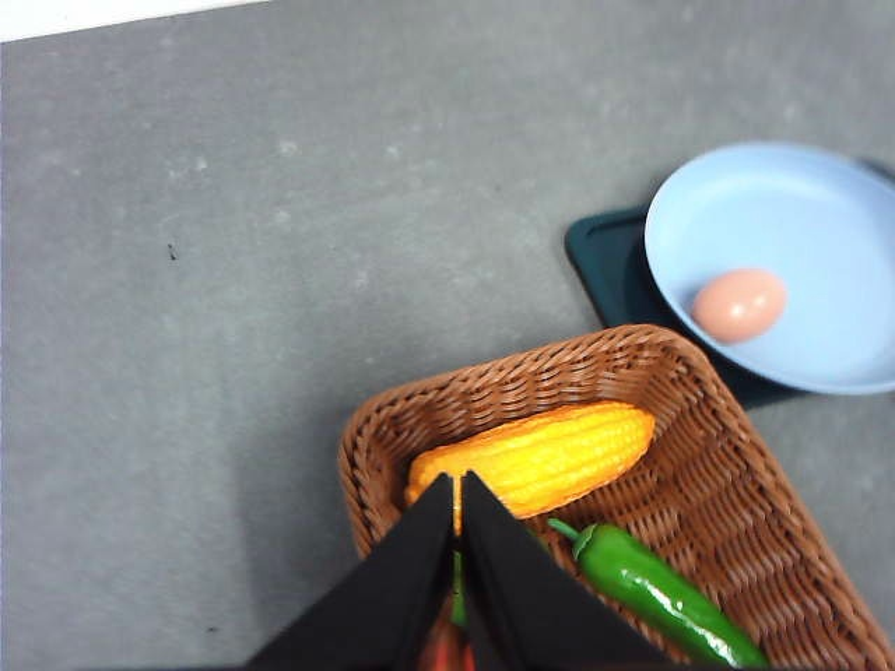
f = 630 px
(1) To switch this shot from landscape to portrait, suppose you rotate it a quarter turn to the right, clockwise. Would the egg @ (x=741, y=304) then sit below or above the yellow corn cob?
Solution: below
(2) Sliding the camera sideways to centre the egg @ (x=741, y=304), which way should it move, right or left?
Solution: right
